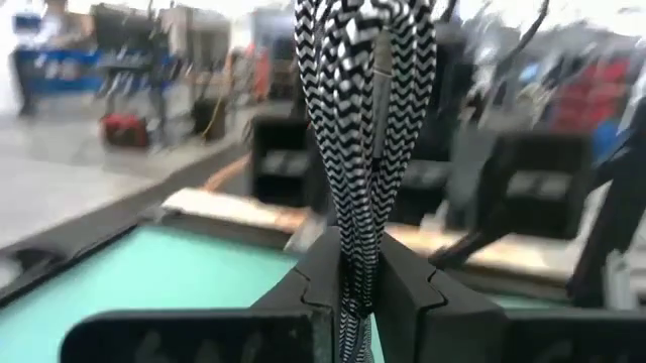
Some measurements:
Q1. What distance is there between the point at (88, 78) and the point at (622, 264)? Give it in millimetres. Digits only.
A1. 5400

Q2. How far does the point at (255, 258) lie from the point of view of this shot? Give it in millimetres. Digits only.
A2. 529

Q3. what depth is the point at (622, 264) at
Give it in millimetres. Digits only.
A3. 421

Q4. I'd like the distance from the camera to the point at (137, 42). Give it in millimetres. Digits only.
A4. 3531

